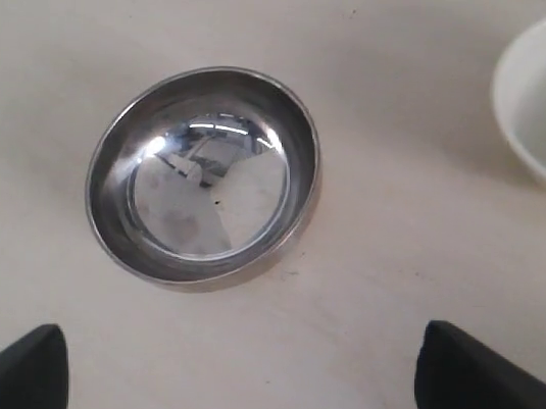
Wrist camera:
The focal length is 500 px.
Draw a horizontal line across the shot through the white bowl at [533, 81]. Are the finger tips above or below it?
Below
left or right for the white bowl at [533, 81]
Right
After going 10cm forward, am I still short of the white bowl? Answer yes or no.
Yes
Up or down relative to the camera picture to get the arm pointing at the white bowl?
Up
